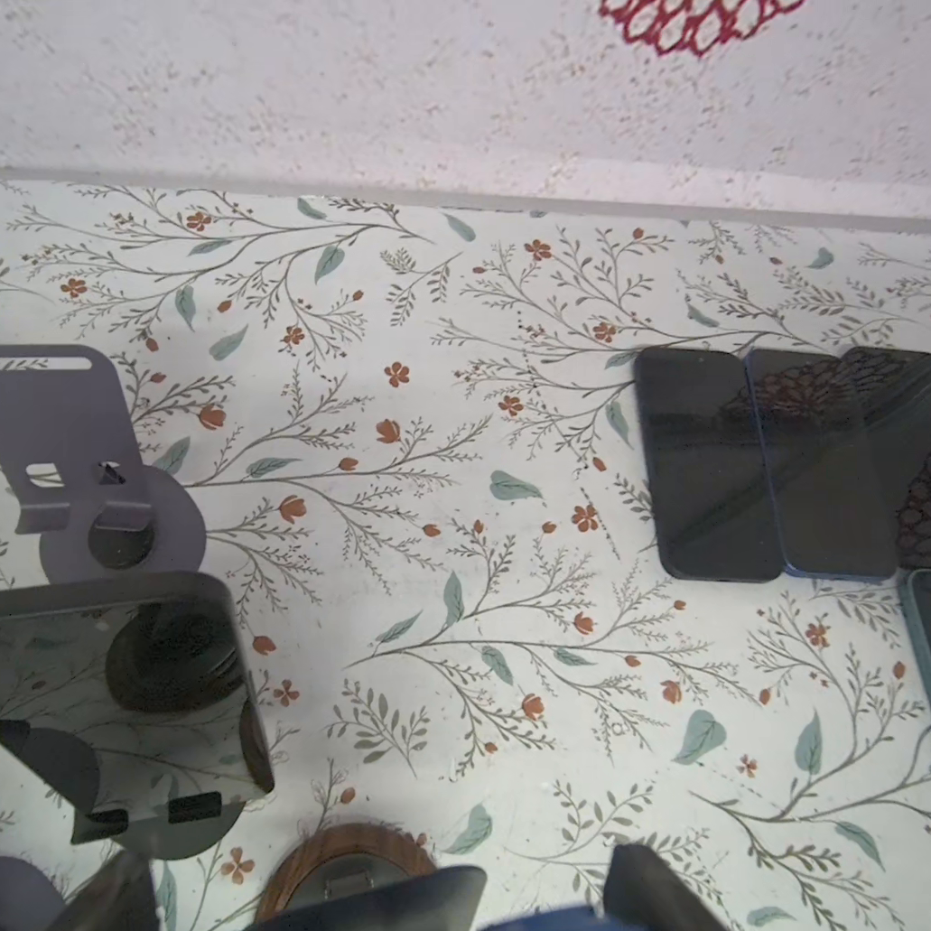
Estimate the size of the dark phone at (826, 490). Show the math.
Real size ~ 14.3 cm
Edge pixels: (801, 353), (843, 577)
Apparent size = sqrt((843 - 801)**2 + (577 - 353)**2) = 228 px
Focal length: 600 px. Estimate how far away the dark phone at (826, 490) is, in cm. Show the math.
Distance from the camera = focal length * real size / apparent size = 600 * 14.3 / 228 = 37.6 cm
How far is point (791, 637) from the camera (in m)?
0.335
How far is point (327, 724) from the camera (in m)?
0.302
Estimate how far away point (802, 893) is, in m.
0.289
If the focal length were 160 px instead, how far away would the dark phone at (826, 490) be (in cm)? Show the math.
Distance from the camera = focal length * real size / apparent size = 160 * 14.3 / 228 = 10.0 cm
